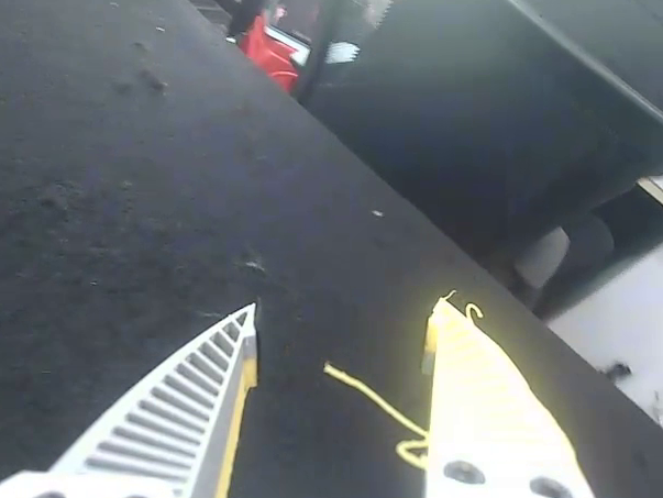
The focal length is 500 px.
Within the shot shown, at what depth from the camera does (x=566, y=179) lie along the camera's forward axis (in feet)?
1.991

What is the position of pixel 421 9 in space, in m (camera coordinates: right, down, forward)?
(0.102, -0.272, 0.569)

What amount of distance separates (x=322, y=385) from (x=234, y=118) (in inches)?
9.36

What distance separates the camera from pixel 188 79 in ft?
1.352

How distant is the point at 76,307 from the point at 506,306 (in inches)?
13.14

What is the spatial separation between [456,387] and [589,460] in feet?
1.043

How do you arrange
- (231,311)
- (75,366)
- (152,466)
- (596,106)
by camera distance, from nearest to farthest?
(152,466) < (75,366) < (231,311) < (596,106)

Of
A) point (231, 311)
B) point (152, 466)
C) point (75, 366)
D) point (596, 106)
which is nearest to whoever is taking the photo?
point (152, 466)

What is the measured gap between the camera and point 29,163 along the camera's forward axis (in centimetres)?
27.0

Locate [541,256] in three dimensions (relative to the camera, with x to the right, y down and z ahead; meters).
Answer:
(0.322, 0.012, 0.777)

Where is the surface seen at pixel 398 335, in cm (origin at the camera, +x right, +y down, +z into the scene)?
(4.5, 5.8, 33.4)

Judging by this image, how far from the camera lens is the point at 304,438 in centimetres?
24.7

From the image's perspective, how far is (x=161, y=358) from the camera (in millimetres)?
234

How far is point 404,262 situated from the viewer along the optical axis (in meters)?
0.396

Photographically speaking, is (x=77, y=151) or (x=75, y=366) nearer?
(x=75, y=366)

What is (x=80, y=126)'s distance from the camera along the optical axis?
12.19 inches

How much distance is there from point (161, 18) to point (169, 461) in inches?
18.52

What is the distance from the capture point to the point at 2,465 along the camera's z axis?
0.176m

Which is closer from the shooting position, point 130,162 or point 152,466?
point 152,466

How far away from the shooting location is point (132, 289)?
0.823 feet

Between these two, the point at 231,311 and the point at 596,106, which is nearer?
the point at 231,311

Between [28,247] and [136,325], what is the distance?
64 mm

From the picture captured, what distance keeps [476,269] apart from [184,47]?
32.7 cm
